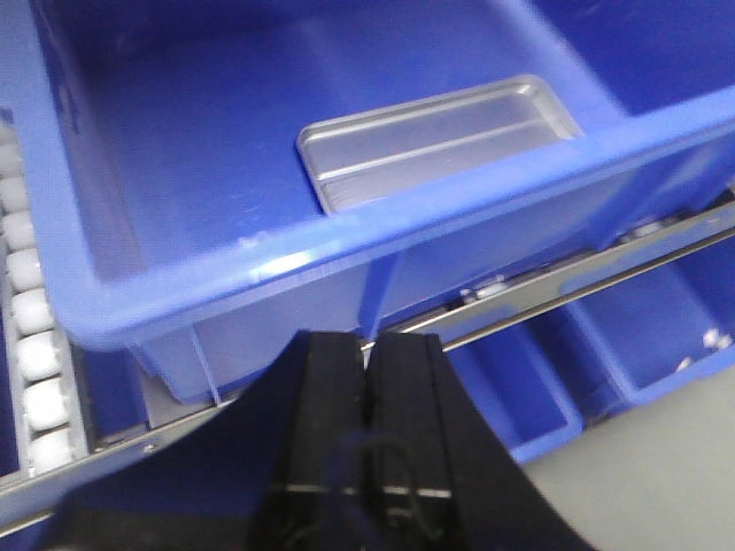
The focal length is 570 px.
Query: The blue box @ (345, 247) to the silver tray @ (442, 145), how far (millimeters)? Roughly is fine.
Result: 275 mm.
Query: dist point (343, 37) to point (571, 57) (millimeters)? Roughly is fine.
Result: 219 mm.
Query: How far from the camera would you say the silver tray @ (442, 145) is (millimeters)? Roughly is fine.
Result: 479 mm.
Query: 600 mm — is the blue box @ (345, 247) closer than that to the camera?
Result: Yes.
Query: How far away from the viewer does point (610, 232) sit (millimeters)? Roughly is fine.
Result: 419 mm.
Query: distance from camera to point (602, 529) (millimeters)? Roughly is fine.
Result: 1031 mm.
